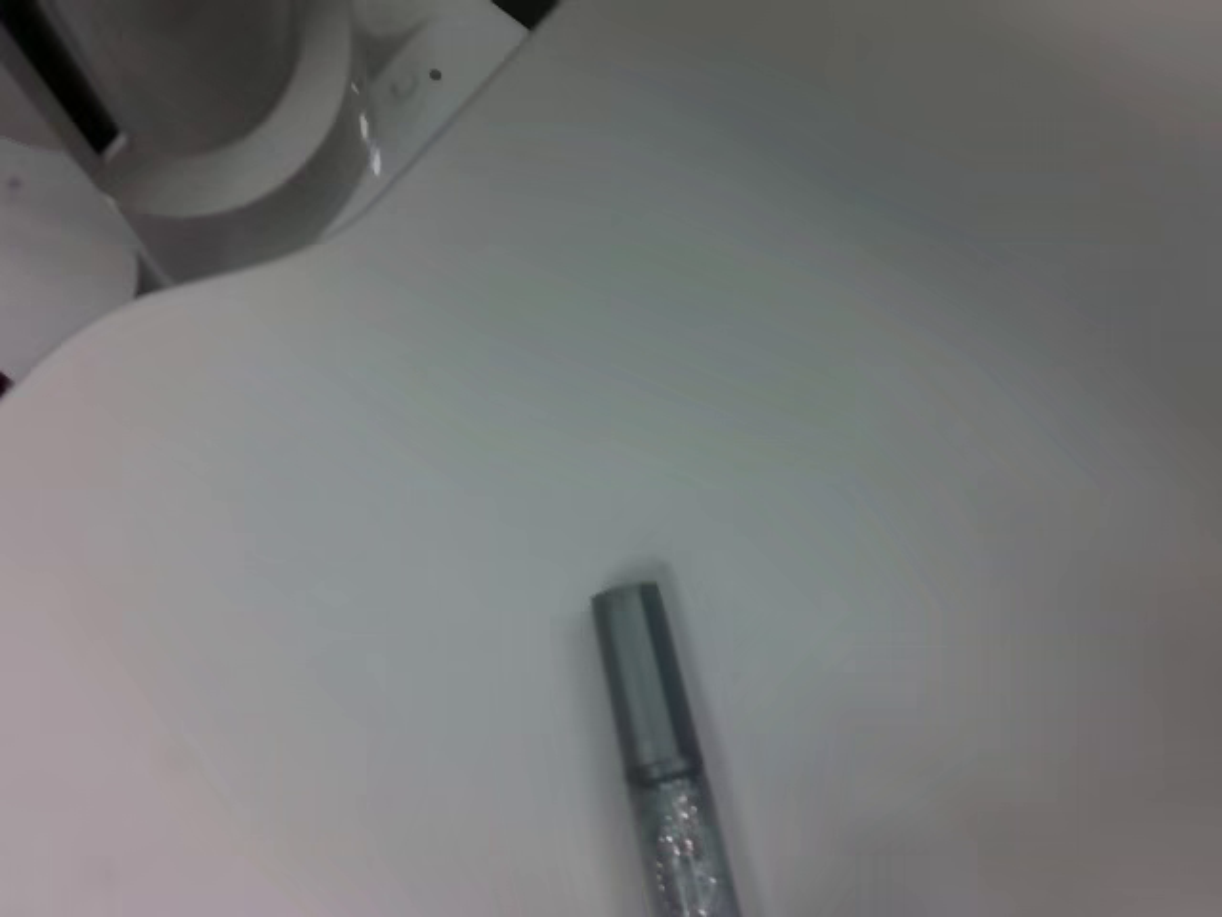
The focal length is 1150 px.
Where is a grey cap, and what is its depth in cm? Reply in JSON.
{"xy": [655, 726], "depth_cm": 19.7}
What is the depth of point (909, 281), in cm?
23.0
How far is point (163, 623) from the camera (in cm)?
20.2
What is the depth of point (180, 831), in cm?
19.5
